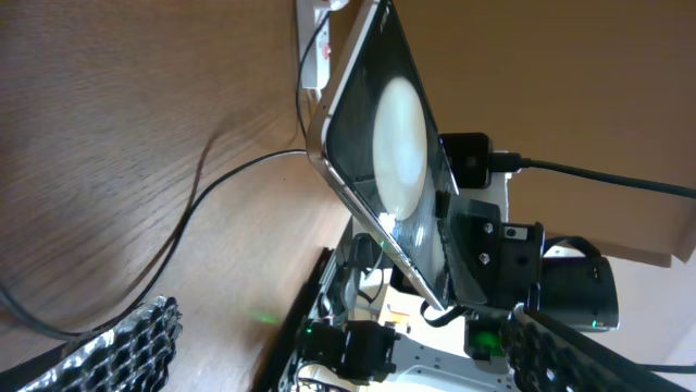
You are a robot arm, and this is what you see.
Question: How far does the phone lie from the point of view of this shot? No need to be exact.
Answer: 5 inches

Question: Test item: indicate whether the phone is located left or right of the gripper.
Answer: Right

